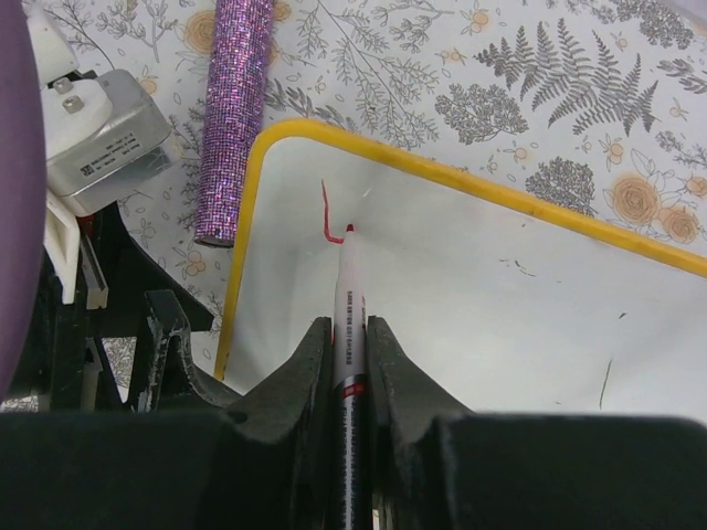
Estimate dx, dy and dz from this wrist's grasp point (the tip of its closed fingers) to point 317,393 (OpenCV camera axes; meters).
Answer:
(-0.006, 0.004, -0.059)

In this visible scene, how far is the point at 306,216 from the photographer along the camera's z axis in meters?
0.19

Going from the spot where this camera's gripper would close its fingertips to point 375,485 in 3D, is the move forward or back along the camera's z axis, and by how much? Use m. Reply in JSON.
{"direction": "back", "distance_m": 0.060}

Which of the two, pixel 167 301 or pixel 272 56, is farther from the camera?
pixel 272 56

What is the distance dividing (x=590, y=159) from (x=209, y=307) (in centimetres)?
31.5

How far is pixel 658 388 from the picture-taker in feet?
0.69

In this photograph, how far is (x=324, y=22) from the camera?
38.3 centimetres

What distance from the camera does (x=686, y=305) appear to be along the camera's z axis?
0.19 m

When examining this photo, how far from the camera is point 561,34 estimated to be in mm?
401

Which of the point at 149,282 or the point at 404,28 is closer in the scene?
the point at 149,282

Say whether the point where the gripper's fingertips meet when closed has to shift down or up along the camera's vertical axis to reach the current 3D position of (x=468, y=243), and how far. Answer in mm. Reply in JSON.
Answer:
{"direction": "up", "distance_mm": 29}

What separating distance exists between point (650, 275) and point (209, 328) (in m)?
0.24

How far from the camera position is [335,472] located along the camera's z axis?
9.1cm

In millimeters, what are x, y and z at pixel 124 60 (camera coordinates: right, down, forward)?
(-174, -155, 361)

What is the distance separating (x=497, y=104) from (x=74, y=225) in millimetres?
327

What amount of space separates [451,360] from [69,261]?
0.530ft

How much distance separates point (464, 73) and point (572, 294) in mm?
253

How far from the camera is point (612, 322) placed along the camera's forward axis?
0.649 feet

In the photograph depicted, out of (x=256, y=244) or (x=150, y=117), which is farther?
(x=256, y=244)

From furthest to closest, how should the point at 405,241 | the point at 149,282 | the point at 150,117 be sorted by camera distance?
the point at 149,282 → the point at 405,241 → the point at 150,117

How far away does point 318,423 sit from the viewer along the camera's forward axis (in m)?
0.09

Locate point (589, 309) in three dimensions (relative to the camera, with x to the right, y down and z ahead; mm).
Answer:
(97, 19, 197)

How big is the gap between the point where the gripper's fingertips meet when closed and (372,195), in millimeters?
60

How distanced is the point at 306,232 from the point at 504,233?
7.9cm

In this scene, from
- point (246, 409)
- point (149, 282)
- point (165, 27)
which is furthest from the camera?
point (165, 27)

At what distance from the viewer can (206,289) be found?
332 millimetres

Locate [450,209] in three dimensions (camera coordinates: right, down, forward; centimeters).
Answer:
(3.7, -2.1, 18.3)
